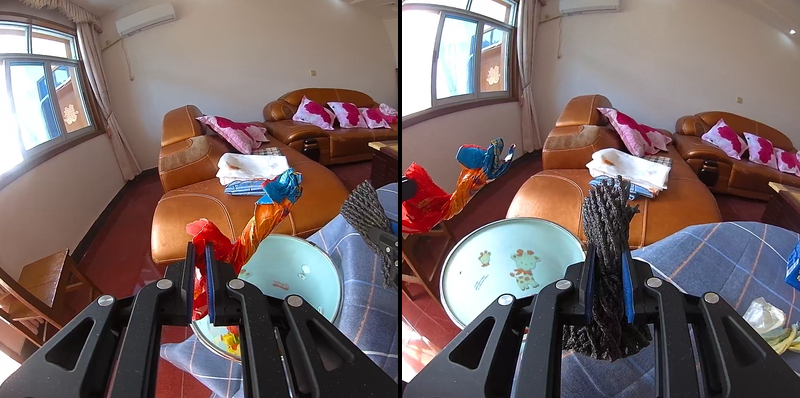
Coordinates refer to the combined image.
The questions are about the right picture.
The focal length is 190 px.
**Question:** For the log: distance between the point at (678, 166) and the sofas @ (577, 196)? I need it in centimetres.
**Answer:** Around 75.2cm.

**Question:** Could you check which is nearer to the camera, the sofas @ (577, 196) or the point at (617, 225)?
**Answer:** the point at (617, 225)

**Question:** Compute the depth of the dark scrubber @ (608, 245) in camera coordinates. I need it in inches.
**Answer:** Roughly 4.4in from the viewpoint.

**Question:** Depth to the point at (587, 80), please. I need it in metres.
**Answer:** The depth is 2.106m.

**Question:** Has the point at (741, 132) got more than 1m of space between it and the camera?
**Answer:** yes

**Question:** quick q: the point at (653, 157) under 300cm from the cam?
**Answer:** yes

